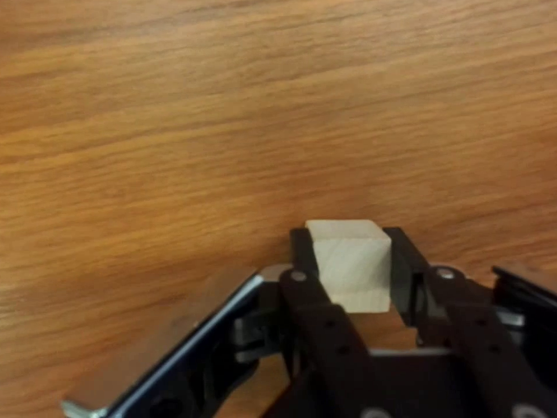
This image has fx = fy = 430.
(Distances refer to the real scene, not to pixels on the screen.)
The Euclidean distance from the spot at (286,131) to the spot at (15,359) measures 161mm.
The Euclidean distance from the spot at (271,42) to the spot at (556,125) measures 127mm.
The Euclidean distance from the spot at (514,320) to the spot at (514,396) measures 46mm.
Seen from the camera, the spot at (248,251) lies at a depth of 189mm.
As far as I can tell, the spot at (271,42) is 177mm from the camera.
